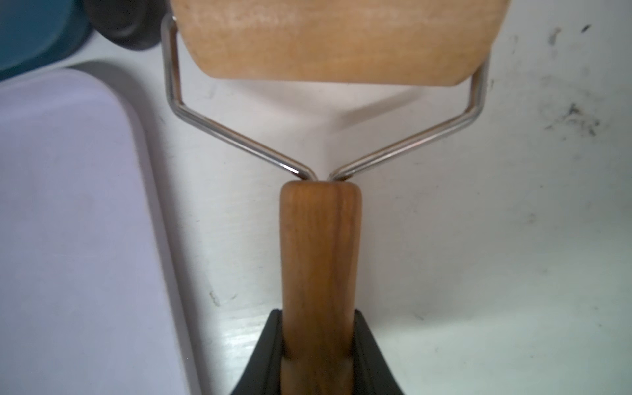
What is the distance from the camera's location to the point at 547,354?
0.105 meters

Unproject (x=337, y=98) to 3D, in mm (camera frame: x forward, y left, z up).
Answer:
(106, -10, 43)

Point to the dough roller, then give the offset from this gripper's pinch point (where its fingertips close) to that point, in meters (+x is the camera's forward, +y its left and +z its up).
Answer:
(319, 239), offset (-0.028, 0.000, 0.038)

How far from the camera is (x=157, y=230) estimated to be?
0.109 metres

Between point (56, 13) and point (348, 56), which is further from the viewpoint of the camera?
point (56, 13)

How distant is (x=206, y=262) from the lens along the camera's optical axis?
0.111 m

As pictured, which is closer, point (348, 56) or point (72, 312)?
point (348, 56)

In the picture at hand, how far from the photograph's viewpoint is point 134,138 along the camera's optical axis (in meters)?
0.105

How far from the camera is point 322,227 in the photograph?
2.64 inches

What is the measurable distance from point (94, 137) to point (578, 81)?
234mm

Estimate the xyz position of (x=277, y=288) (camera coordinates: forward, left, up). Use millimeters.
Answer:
(110, 20, -43)

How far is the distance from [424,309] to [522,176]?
74 mm

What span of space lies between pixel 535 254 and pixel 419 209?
57mm

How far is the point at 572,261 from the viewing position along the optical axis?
0.340ft

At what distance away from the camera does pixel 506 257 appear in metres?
0.105

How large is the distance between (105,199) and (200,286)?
6.4 cm

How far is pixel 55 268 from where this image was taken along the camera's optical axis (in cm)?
11.6
